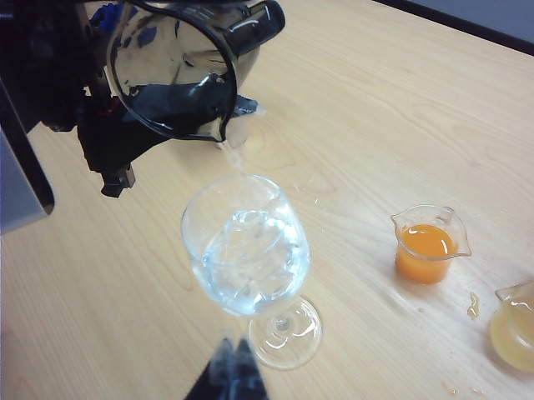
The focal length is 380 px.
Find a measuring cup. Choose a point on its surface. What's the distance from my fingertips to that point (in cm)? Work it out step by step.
Where the fingertips would meet: pixel (236, 346), depth ~ 9.6 cm
Measuring cup: pixel (430, 235), depth ~ 36.5 cm
Ahead = object depth - fingertip depth = 36.5 - 9.6 = 26.9 cm
Right of the fingertips ~ 16.2 cm
Down from the fingertips ~ -0.2 cm
Straight-line distance = sqrt(ahead**2 + right**2 + down**2) = sqrt(26.9**2 + 16.2**2 + (-0.2)**2) = 31.4 cm
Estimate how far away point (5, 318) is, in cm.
43.7
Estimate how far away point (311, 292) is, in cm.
39.4
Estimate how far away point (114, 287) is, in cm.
43.9
